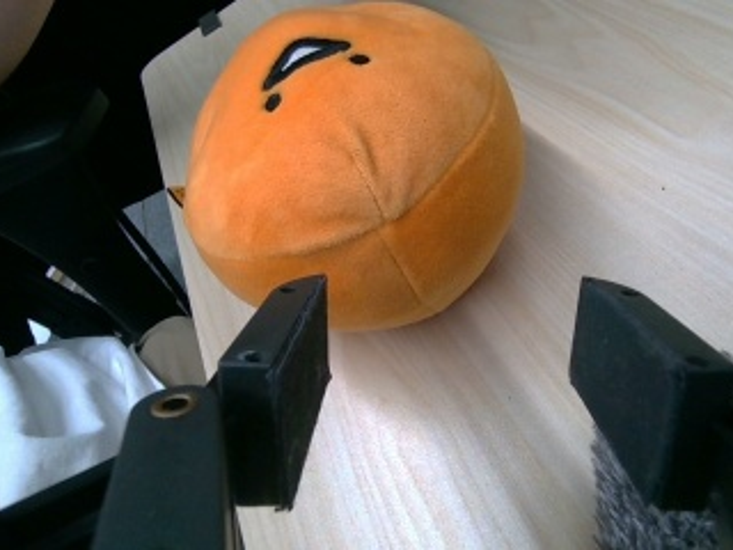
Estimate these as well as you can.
Relative to the camera, the point at (670,81) sits at a depth of 21.2 cm.
From where the picture was taken, the point at (507,289) is about 19.1 cm away.
The camera sees the point at (312,324) at a depth of 9.0 cm.
Of the point at (205,182) and the point at (198,58), the one farther from the camera is the point at (198,58).
The distance between the lens and the point at (532,218) is 20.5 cm.
